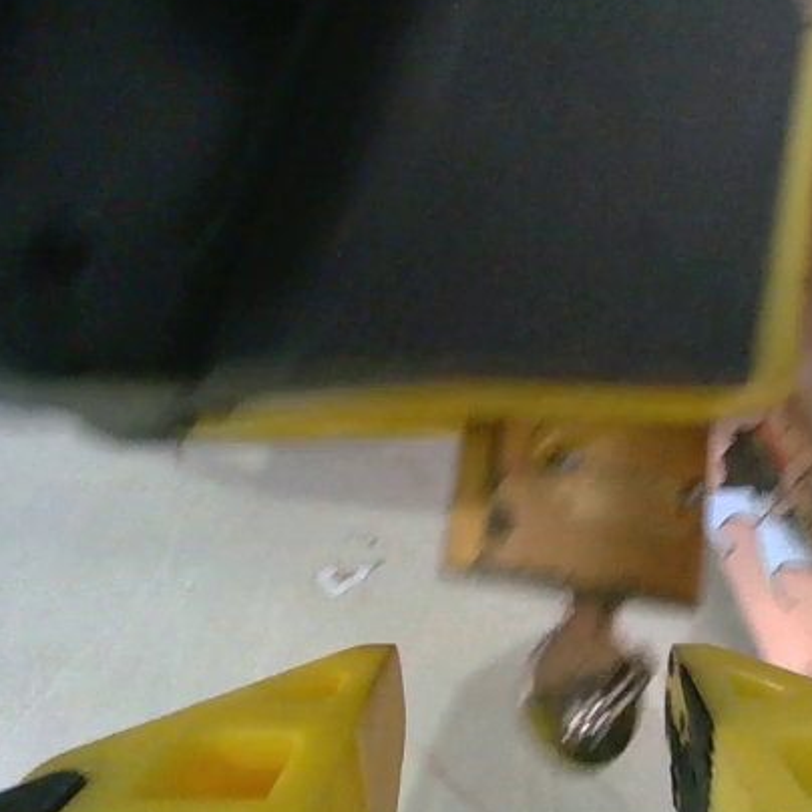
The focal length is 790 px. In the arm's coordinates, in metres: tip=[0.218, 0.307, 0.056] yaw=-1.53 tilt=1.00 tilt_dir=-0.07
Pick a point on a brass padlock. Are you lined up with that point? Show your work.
Brass padlock: pixel (581, 507)
Going straight down, the gripper lands at: (491, 735)
Offset right in the image ≈ 0.000 m
Offset up in the image ≈ 0.011 m
Image right, in the arm's axes = (cos(yaw), sin(yaw)) = (cos(-1.53), sin(-1.53)) = (0.041, -0.999)
Image up, in the arm's axes = (-sin(yaw), cos(yaw)) = (0.999, 0.041)
Move = offset right · image right + offset up · image up = 0.000 · (0.041, -0.999) + 0.011 · (0.999, 0.041) = (0.011, 0.000) m
Target = tip + move = (0.218, 0.307) + (0.011, 0.000) = (0.229, 0.307) m
Length of the move = √(0.011² + 0.000²) = 0.011 m
Lined up (within 0.02 m)? 0.011 < 0.02, so yes
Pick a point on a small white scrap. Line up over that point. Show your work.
Small white scrap: pixel (352, 577)
Going straight down, the gripper lands at: (491, 735)
Offset right in the image ≈ -0.025 m
Offset up in the image ≈ 0.025 m
Image right, in the arm's axes = (cos(yaw), sin(yaw)) = (cos(-1.53), sin(-1.53)) = (0.041, -0.999)
Image up, in the arm's axes = (-sin(yaw), cos(yaw)) = (0.999, 0.041)
Move = offset right · image right + offset up · image up = -0.025 · (0.041, -0.999) + 0.025 · (0.999, 0.041) = (0.024, 0.026) m
Target = tip + move = (0.218, 0.307) + (0.024, 0.026) = (0.242, 0.333) m
Length of the move = √(0.024² + 0.026²) = 0.035 m
Lined up before the move (within 0.02 m)? 0.035 ≥ 0.02, so no
